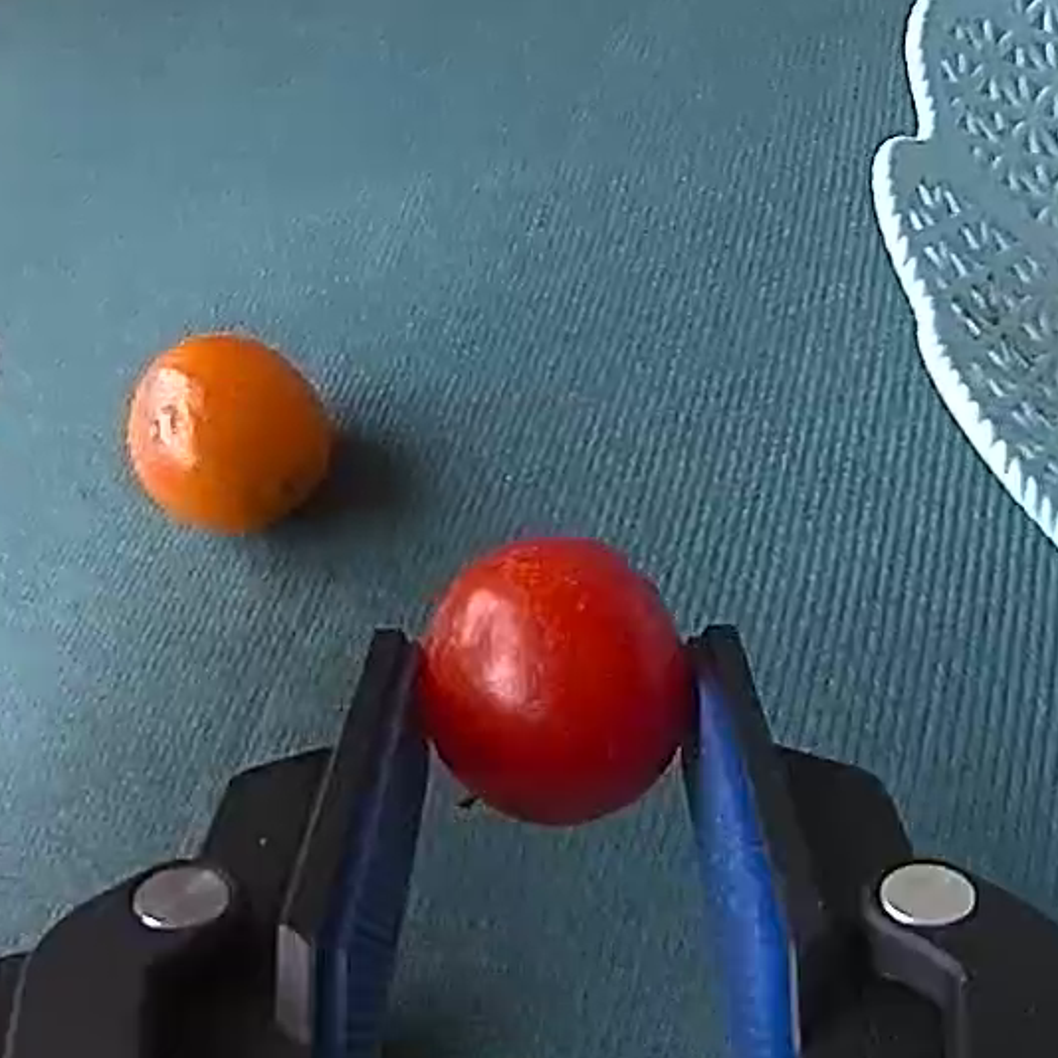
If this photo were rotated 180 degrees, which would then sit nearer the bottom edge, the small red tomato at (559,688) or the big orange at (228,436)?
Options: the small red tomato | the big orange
the big orange
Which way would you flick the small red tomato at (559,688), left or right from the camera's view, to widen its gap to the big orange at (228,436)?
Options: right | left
right
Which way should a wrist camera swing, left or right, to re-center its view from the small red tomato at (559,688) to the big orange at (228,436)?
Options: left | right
left
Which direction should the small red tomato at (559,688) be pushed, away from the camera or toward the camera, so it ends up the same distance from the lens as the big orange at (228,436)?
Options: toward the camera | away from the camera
away from the camera
